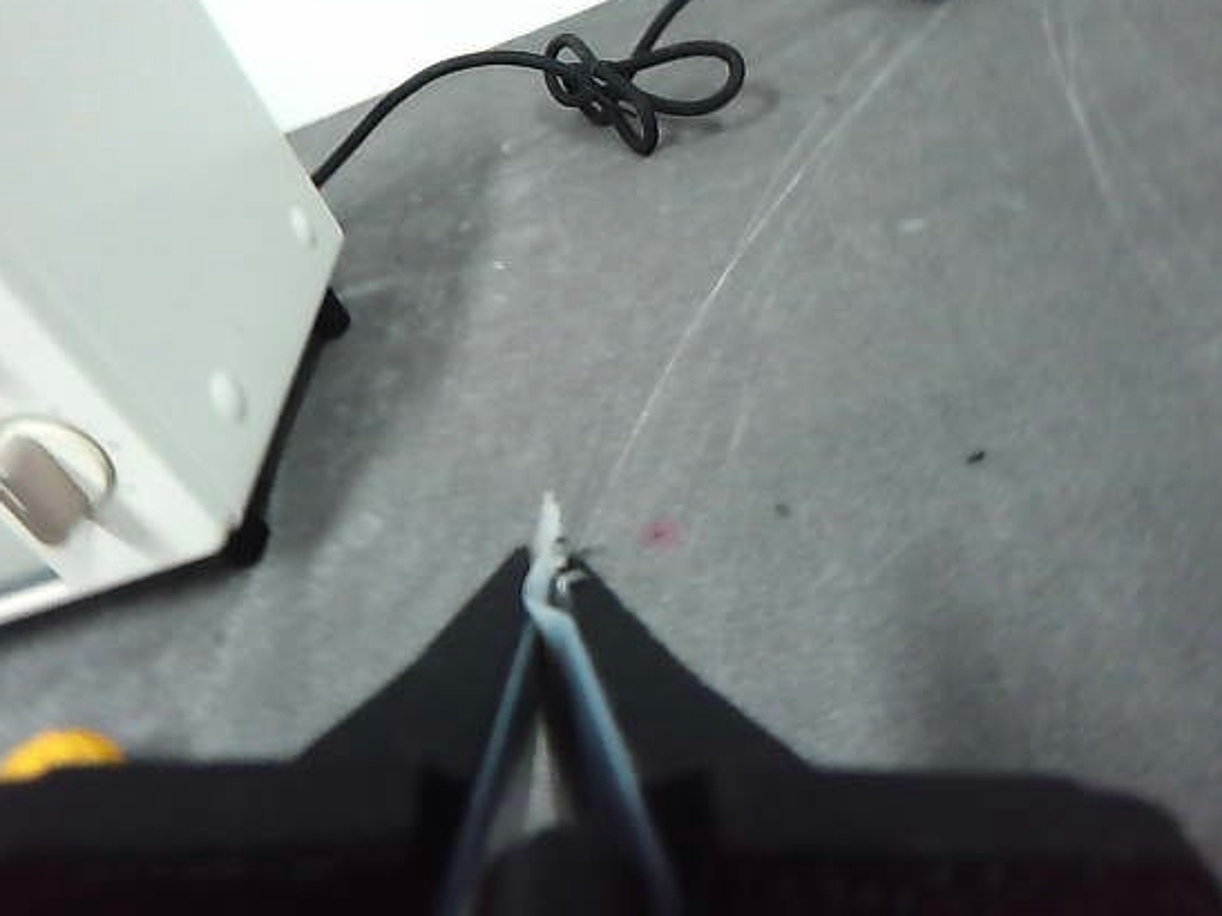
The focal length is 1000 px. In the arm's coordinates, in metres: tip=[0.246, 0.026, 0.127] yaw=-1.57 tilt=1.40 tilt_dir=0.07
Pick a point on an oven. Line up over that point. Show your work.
Oven: pixel (86, 179)
Where the gripper would land: below the picture
Offset right in the picture: about -0.137 m
Offset up in the picture: about 0.191 m
Picture right, in the arm's axes = (cos(yaw), sin(yaw)) = (cos(-1.57), sin(-1.57)) = (0.001, -1.000)
Picture up, in the arm's axes = (-sin(yaw), cos(yaw)) = (1.000, 0.001)
Move = offset right * picture right + offset up * picture up = -0.137 * (0.001, -1.000) + 0.191 * (1.000, 0.001) = (0.191, 0.137) m
Target = tip + move = (0.246, 0.026) + (0.191, 0.137) = (0.437, 0.163) m
Distance to move = sqrt(0.191^2 + 0.137^2) = 0.235 m
Lined up to begin with (within 0.02 m)? 0.235 >= 0.02, so no
